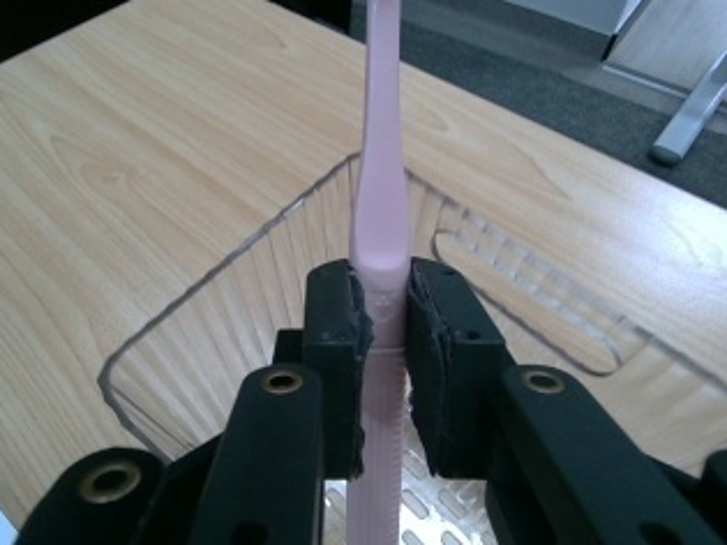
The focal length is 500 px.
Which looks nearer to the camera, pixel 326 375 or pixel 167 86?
pixel 326 375

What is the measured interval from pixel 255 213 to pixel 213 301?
0.522 ft

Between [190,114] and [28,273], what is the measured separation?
0.141 meters

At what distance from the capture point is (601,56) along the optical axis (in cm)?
136.9

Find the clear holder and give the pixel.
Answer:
(229, 282)

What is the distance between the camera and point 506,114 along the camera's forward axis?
323 mm

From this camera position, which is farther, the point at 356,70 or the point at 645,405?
the point at 356,70

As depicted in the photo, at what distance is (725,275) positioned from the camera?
255mm

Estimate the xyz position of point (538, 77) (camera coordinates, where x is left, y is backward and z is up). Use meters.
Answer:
(-0.461, -1.348, 0.515)

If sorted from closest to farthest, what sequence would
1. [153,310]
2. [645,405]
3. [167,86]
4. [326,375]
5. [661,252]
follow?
[326,375] → [645,405] → [153,310] → [661,252] → [167,86]

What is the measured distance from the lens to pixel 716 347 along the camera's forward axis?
9.16 inches

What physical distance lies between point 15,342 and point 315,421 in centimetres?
22.8

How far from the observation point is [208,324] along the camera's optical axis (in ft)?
0.411

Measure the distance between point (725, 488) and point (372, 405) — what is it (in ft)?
0.184

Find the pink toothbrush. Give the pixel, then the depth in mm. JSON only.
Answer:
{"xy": [379, 190], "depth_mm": 102}

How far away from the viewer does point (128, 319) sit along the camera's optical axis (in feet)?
0.769

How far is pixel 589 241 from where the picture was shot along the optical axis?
0.266 meters

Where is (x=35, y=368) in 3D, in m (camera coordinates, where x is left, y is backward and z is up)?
(0.150, -0.219, -0.044)

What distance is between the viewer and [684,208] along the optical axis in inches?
11.00
